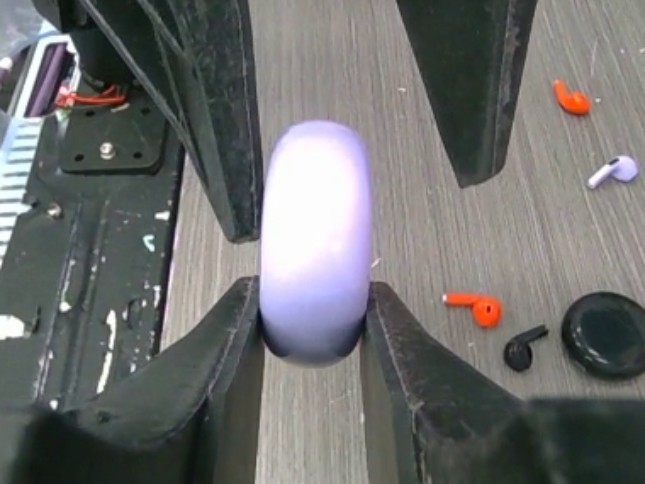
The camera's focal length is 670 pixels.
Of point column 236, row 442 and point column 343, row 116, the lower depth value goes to point column 236, row 442.
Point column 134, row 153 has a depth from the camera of 44.4 centimeters.
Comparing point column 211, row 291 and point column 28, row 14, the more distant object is point column 28, row 14.
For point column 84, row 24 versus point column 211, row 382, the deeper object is point column 84, row 24.
